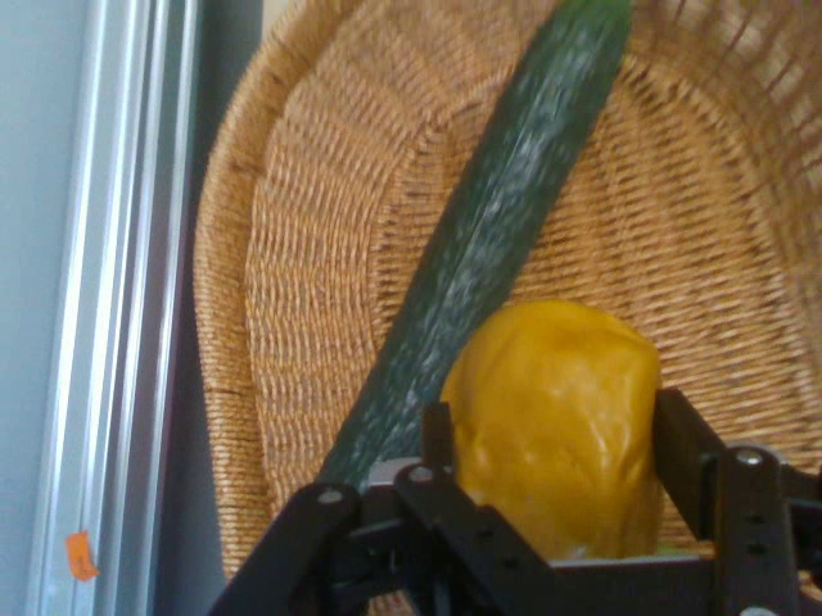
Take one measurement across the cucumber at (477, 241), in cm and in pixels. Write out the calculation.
Physical size ≈ 3.6 cm
Edge pixels: (438, 222), (521, 264)
Size in the image = √((521 − 438)² + (264 − 222)²) = 93 px
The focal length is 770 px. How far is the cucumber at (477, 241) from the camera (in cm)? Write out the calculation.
Distance from the camera = focal length × physical size / size in the image = 770 × 3.6 / 93 = 29.8 cm
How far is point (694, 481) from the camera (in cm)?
14.9
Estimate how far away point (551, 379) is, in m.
0.174
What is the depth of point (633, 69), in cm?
31.7
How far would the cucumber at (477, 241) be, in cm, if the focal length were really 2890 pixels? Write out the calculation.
Distance from the camera = focal length × physical size / size in the image = 2890 × 3.6 / 93 = 111.9 cm
